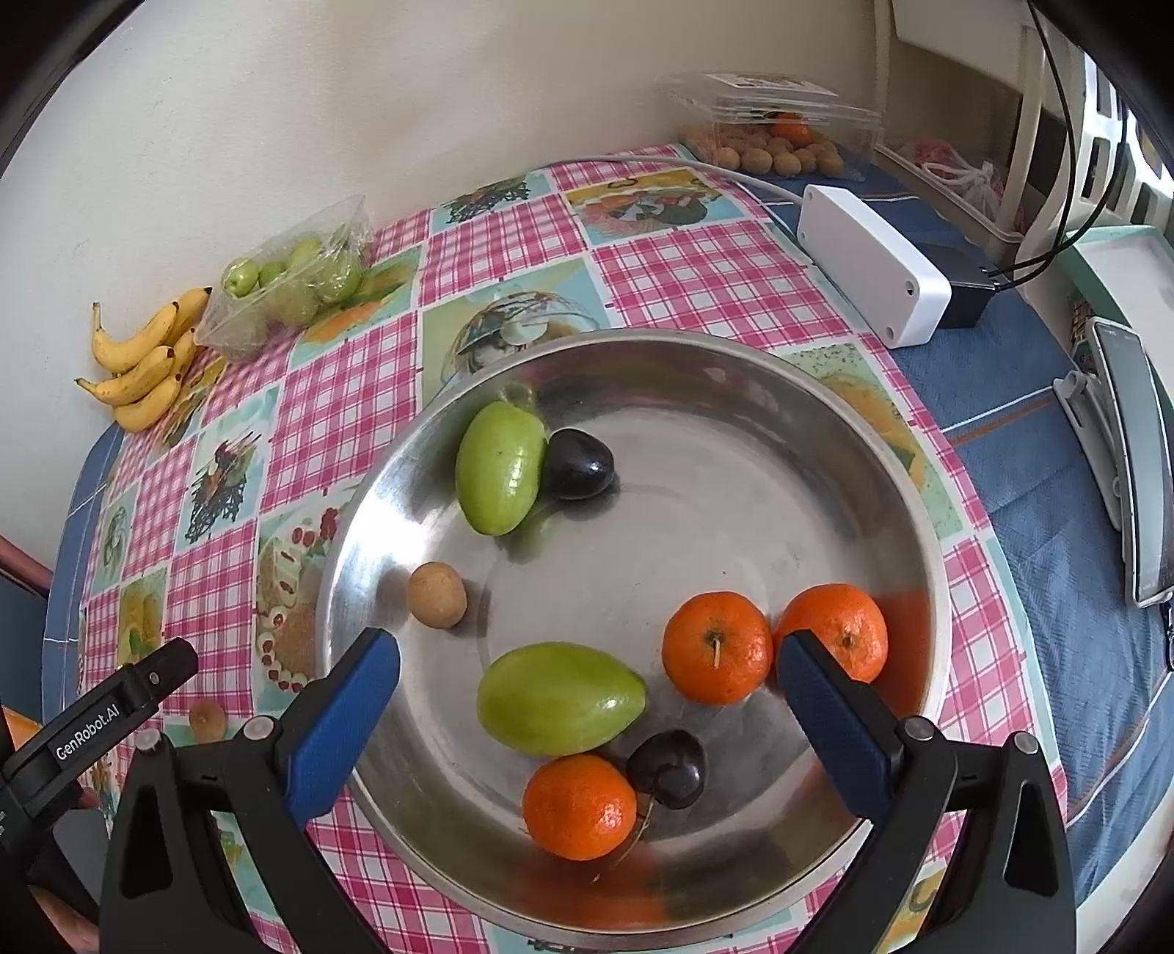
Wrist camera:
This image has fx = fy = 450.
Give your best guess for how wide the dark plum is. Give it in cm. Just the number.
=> 2.9
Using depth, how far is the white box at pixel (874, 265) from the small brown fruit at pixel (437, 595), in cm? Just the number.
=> 26.5
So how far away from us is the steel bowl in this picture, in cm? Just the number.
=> 16.8
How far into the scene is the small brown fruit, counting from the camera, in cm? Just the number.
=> 16.1
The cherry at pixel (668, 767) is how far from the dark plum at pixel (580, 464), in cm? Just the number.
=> 11.4
